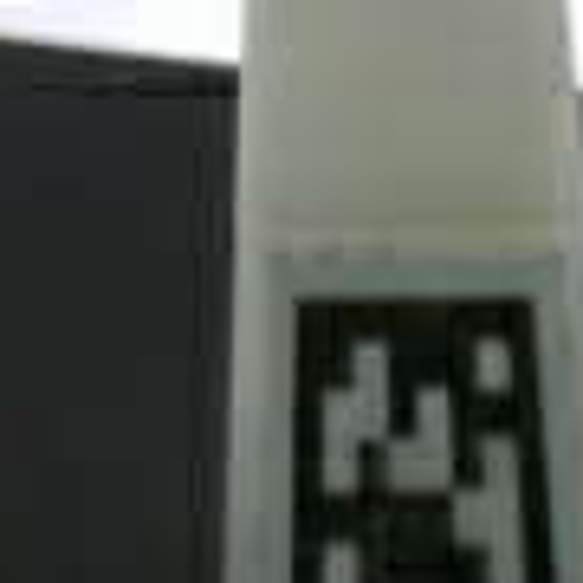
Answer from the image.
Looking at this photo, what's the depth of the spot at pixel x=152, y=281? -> Looks like 274 mm.
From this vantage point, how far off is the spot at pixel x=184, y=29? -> It's 192 mm away.
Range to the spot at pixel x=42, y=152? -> It's about 253 mm away.
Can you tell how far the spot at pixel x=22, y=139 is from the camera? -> Somewhere near 252 mm.
